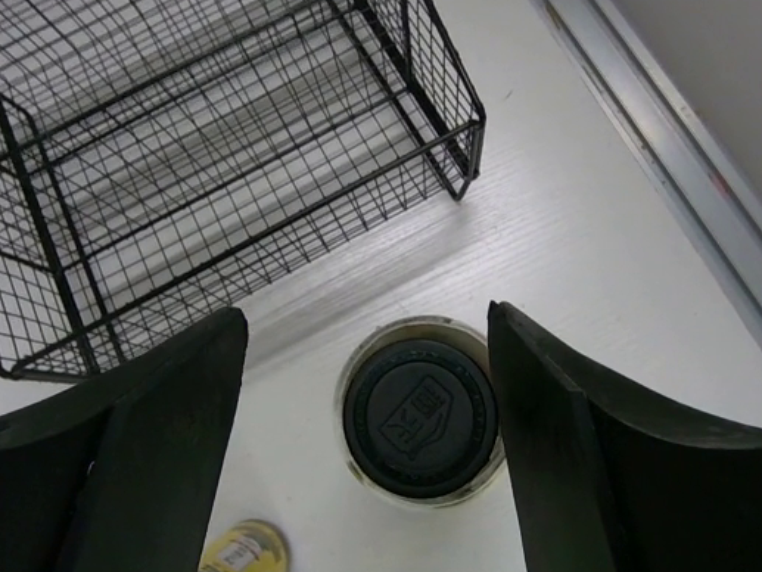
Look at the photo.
Input: Relative to the gripper, how far over to the left or right is the yellow bottle?
Output: left by 2.5 inches
